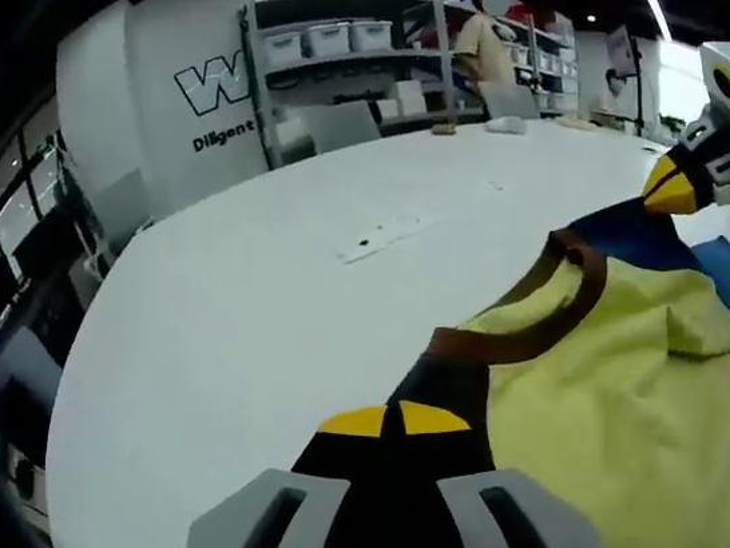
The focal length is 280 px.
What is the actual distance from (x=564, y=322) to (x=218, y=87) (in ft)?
8.33

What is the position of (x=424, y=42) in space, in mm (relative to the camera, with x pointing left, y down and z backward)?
(-482, -2167, -1943)

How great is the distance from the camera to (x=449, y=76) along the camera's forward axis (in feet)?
6.10

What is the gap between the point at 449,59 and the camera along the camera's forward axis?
1.78 metres

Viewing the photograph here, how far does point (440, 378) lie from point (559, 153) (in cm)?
69.5

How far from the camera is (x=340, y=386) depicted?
165mm

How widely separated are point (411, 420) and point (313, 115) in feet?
5.79

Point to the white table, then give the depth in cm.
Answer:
[227,318], 24.0 cm

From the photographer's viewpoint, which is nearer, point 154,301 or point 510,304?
point 510,304

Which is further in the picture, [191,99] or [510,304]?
[191,99]

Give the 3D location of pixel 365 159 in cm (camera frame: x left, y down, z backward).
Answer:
(0.3, -27.1, -63.6)

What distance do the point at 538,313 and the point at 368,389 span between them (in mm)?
113

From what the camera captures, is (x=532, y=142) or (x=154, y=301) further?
(x=532, y=142)

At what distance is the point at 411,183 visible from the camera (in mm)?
437

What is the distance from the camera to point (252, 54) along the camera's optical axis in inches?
63.81

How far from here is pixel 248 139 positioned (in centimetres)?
201.3

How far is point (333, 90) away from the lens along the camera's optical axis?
214.4cm

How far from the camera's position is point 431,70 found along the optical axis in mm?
2351
